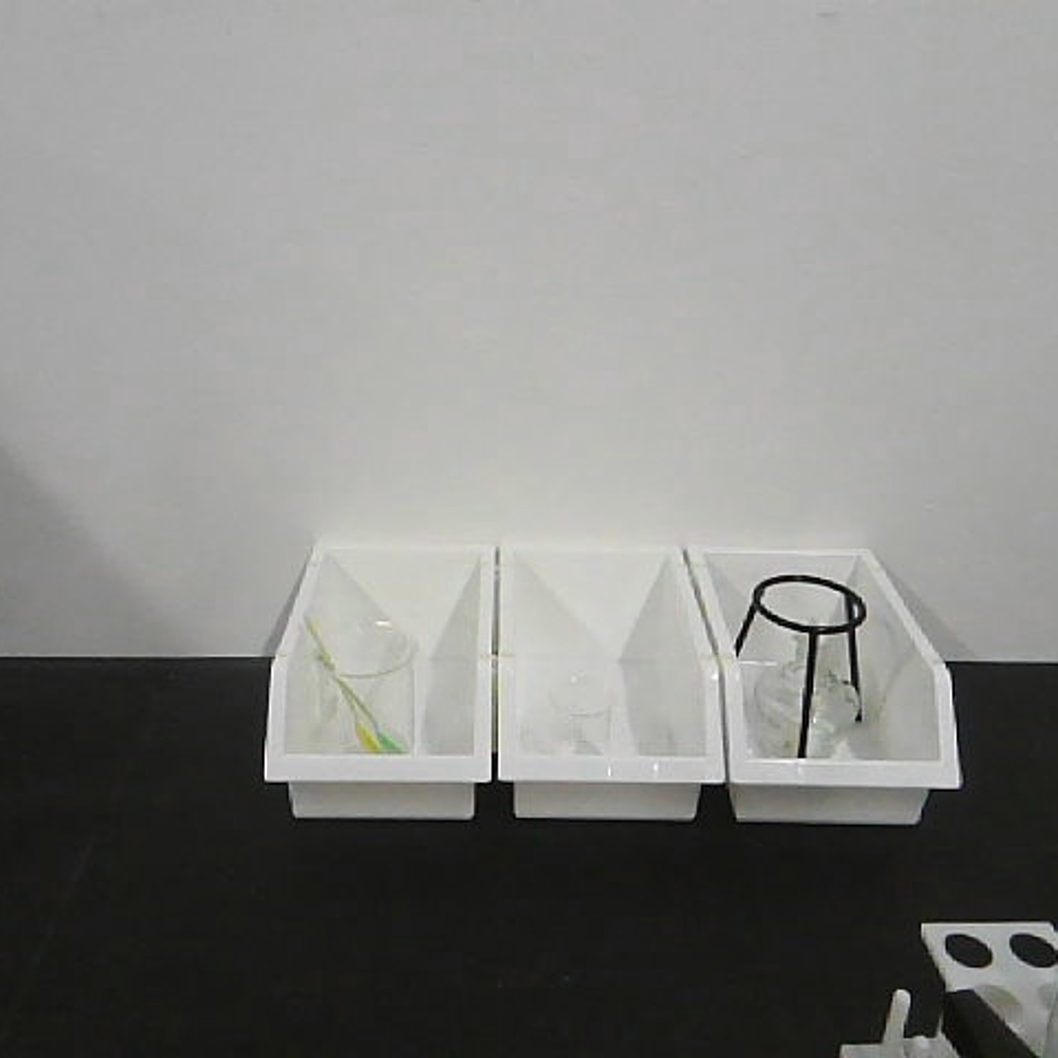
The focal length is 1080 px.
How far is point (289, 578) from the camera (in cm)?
93.4
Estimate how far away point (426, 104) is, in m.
0.78
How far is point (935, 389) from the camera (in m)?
0.87
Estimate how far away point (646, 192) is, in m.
0.80
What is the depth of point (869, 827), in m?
0.77
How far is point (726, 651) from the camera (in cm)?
77.5
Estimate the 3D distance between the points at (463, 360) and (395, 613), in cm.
22.9
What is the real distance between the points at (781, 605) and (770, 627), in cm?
2.1
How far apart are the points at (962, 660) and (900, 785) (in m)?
0.27
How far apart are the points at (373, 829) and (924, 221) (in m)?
0.60
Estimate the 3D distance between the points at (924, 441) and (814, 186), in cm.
23.2
